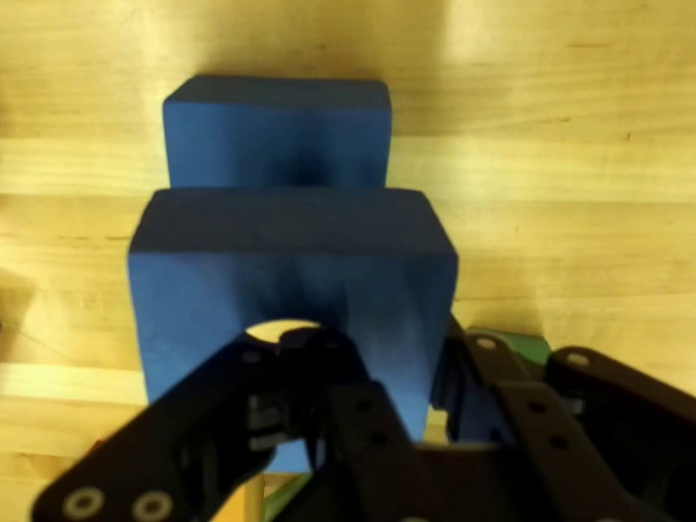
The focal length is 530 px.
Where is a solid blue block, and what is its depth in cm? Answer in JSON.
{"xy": [260, 131], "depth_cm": 17.4}
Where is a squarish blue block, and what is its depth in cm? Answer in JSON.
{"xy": [330, 256], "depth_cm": 12.4}
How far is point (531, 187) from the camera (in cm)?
20.7
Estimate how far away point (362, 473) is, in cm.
7.7
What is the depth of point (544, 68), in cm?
18.4
